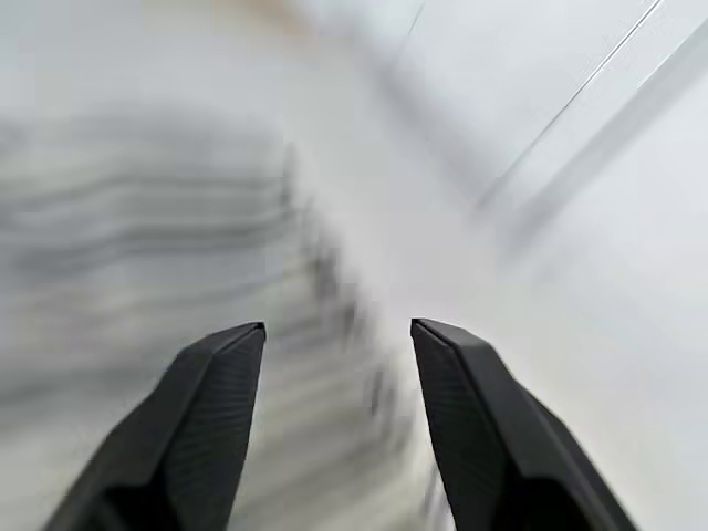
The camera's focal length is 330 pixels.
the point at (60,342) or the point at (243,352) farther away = point at (60,342)
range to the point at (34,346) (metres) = 0.175
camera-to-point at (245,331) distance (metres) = 0.089
